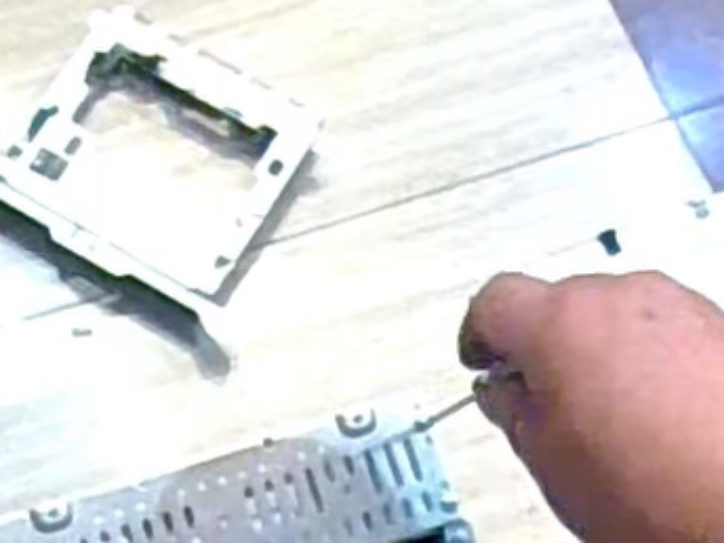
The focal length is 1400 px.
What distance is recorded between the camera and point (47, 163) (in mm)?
761

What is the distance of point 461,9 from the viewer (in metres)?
0.88

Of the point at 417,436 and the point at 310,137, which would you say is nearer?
the point at 417,436

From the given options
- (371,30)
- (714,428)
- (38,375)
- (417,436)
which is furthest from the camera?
(371,30)

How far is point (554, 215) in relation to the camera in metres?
0.83

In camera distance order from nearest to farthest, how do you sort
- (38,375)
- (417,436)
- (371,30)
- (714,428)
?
1. (714,428)
2. (417,436)
3. (38,375)
4. (371,30)

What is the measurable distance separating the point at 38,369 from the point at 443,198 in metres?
0.25

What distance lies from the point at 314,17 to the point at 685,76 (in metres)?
0.23

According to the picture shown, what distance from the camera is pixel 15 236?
770mm

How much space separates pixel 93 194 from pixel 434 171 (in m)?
0.20

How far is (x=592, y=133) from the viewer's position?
0.85m

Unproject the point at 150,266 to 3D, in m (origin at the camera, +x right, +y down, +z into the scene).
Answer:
(-0.113, -0.003, 0.740)

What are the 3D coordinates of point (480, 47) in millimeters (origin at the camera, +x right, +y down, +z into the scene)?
(71, -136, 867)

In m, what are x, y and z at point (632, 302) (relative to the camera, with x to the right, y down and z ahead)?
(0.073, 0.008, 0.391)

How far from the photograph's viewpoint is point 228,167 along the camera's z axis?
792 mm

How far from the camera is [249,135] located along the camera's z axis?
81.0 cm

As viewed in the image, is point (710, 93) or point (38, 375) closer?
point (38, 375)

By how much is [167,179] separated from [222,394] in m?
0.12

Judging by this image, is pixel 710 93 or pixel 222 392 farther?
pixel 710 93

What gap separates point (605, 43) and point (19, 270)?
38.1cm

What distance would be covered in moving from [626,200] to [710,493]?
491 millimetres

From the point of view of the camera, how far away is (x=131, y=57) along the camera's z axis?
0.81 metres

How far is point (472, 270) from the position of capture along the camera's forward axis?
814 mm
